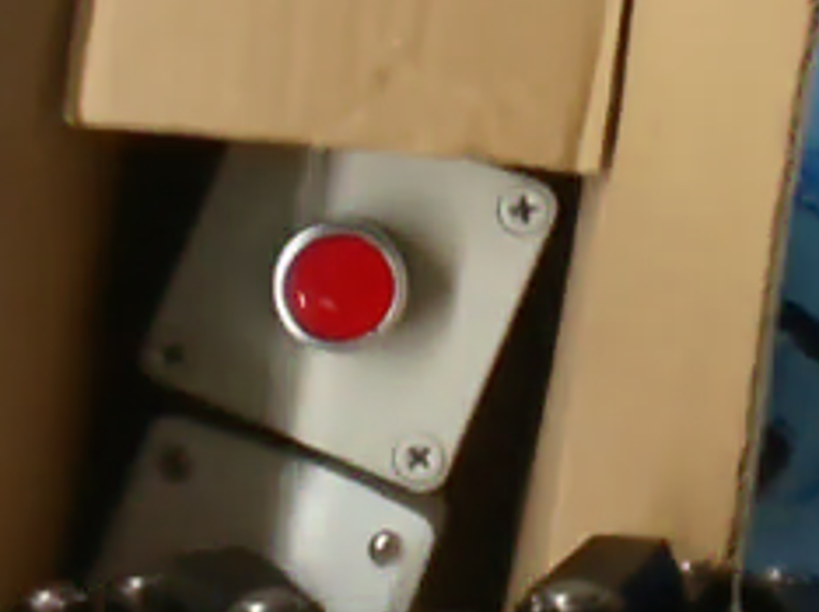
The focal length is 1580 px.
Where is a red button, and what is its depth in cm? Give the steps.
Location: (337, 288)
Opposite edges: (274, 286), (404, 286)
Size in the image = 404 - 274 = 130 px
True size ≈ 2.8 cm
Distance from the camera = focal length * true size / size in the image = 1580 * 2.8 / 130 = 34.0 cm
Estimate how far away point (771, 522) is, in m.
0.419
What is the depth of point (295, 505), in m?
0.348
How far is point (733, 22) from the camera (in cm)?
26.1
